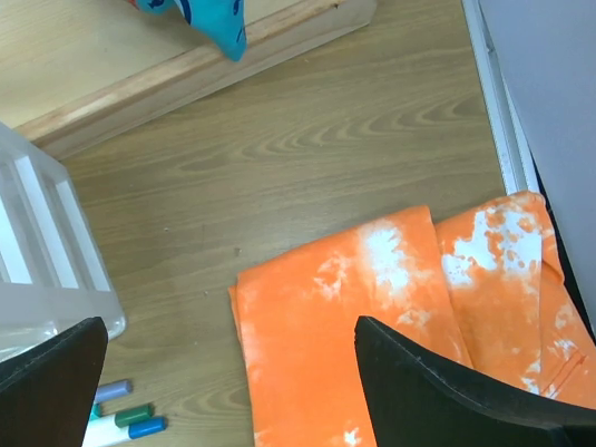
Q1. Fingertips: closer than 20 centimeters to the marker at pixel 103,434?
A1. no

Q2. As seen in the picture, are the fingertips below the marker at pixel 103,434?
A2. no

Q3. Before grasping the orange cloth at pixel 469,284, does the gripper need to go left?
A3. no

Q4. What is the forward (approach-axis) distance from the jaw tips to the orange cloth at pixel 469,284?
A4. 0.132 meters

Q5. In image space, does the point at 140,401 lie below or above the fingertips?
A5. below

